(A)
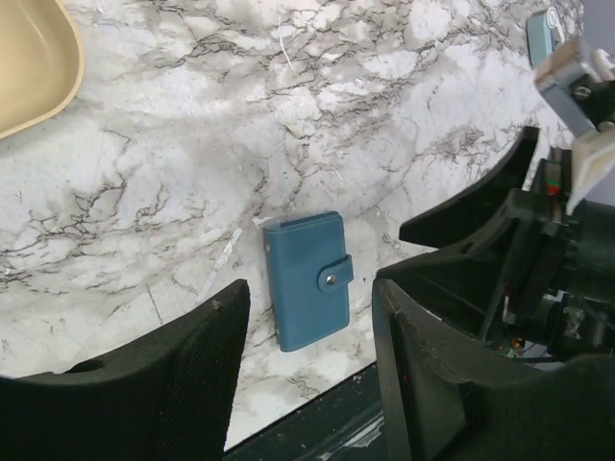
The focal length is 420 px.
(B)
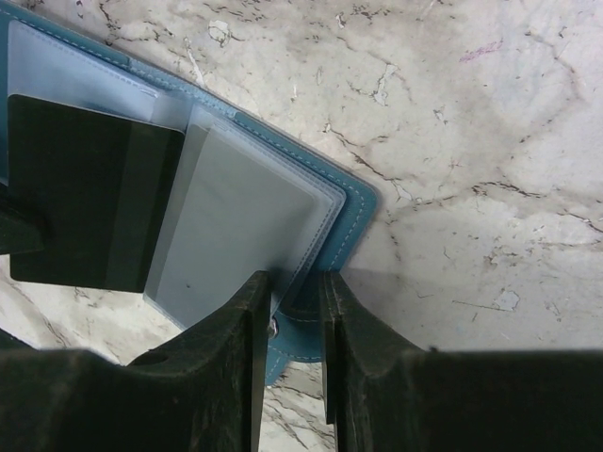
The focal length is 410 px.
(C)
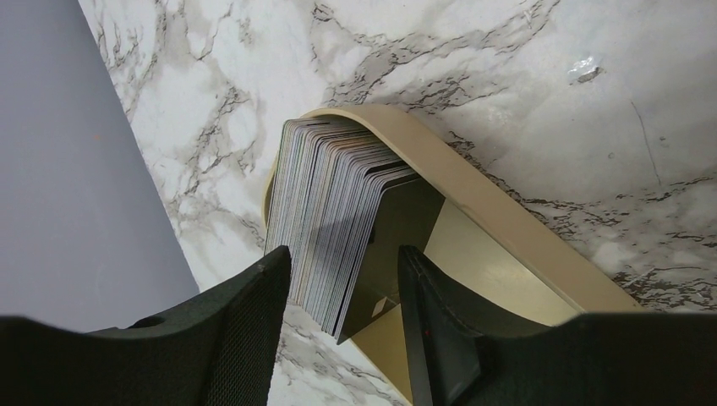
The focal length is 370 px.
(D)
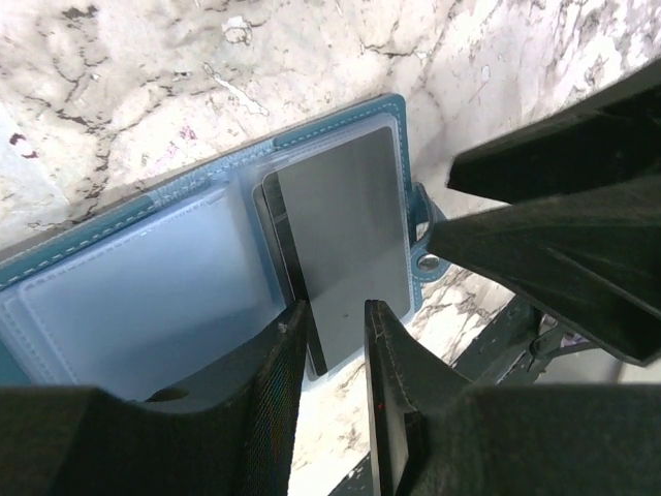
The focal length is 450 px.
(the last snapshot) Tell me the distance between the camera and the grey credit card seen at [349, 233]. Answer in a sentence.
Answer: The depth is 0.163 m.
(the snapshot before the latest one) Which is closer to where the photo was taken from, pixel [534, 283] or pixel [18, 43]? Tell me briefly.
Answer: Pixel [534, 283], by the look of it.
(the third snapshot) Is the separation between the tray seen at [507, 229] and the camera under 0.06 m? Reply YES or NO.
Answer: NO
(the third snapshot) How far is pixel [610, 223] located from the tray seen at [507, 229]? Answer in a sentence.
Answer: They're about 0.050 m apart.
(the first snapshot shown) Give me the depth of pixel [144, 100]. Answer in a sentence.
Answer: It's roughly 0.275 m from the lens.
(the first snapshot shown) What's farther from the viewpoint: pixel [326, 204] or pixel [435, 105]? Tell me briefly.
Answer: pixel [435, 105]
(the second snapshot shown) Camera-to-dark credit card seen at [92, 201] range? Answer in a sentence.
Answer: Its depth is about 0.156 m.
